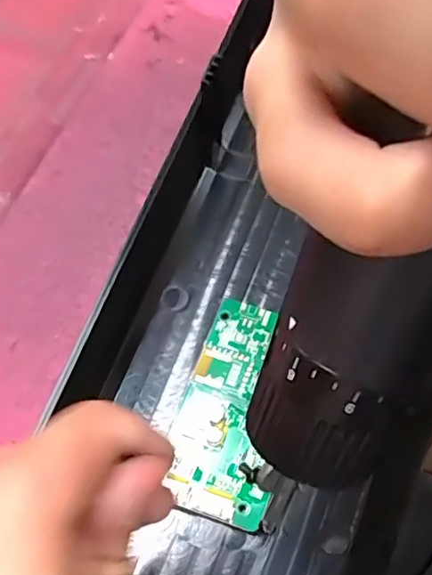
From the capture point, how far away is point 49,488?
85 mm

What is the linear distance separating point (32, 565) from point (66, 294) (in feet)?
0.712

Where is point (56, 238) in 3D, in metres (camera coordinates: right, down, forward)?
(-0.081, -0.020, 0.302)

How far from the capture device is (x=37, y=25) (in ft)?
1.246

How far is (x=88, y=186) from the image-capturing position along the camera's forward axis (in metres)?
0.320

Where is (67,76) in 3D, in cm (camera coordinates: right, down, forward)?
(-8.4, -11.1, 35.7)

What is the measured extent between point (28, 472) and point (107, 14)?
340mm

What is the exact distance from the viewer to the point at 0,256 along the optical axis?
0.296m

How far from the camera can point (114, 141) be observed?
335 millimetres

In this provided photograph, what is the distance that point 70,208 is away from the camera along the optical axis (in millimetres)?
312

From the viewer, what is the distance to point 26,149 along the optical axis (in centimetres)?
33.1

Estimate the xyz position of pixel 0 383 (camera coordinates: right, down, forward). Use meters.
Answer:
(-0.100, 0.046, 0.259)

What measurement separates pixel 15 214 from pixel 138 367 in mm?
113

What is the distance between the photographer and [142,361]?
253mm

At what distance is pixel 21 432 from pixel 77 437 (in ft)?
0.548

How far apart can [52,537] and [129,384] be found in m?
0.169

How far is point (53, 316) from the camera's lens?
27.8cm
